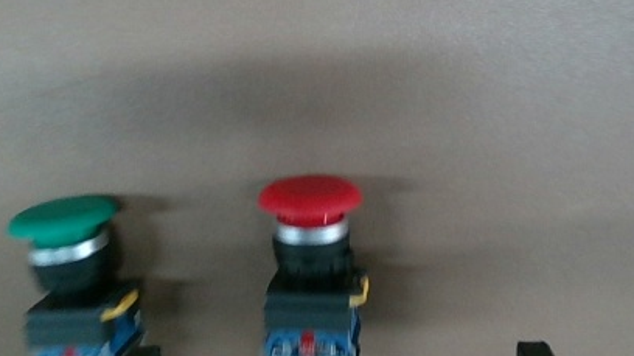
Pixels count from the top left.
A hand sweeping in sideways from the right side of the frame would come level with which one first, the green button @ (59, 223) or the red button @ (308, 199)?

The red button.

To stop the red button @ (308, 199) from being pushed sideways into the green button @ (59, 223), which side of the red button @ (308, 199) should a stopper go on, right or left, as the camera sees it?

Left.

